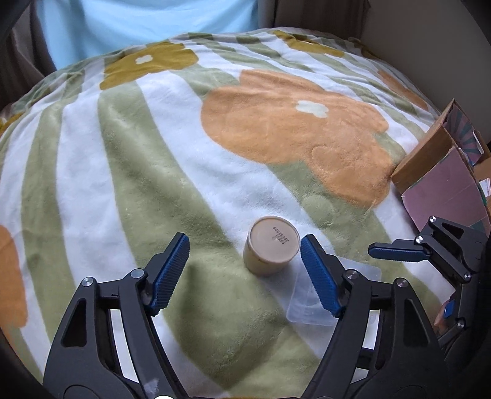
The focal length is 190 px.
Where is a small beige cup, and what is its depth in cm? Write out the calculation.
Pixel: (273, 240)
Edges: (250, 229), (288, 263)
Size in pixels = √((288 - 250)² + (263 - 229)²) = 51 px
Physical size ≈ 3.1 cm
Distance = focal length · physical size / size in pixels = 190 · 3.1 / 51 = 11.5 cm
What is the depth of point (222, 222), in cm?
14.1
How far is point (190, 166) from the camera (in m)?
0.169
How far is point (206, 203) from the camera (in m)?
0.149
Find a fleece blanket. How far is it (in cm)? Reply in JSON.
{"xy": [198, 135], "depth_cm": 19.2}
